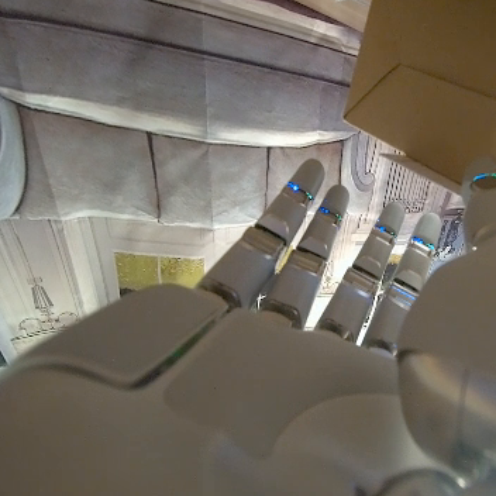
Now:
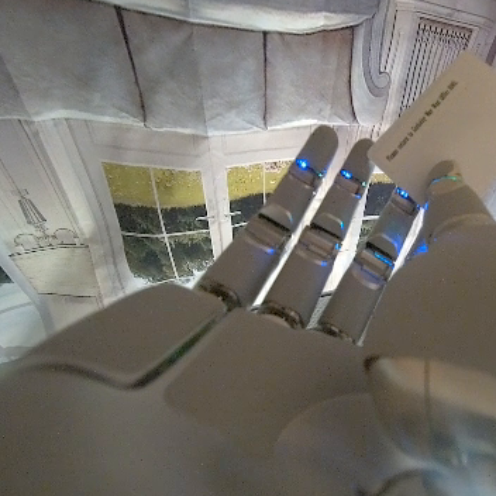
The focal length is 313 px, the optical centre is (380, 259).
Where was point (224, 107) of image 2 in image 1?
[230, 205]
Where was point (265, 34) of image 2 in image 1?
[269, 149]
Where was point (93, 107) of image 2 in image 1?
[115, 207]
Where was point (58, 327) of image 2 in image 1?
hidden
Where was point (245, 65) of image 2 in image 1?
[250, 172]
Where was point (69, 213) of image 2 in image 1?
[76, 298]
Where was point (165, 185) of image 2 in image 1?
[170, 271]
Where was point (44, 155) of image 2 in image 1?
[64, 248]
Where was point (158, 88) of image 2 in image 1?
[174, 191]
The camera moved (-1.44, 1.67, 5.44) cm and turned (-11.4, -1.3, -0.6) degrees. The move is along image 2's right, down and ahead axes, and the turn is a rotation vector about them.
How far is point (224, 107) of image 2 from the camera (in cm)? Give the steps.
Match in image 1: (230, 205)
Lens distortion: small, but non-square pixels can throw off triangulation
Estimated depth ~ 51.2 cm
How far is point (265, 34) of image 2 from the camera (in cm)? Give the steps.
Match in image 1: (269, 149)
Lens distortion: small, but non-square pixels can throw off triangulation
Estimated depth ~ 48.3 cm
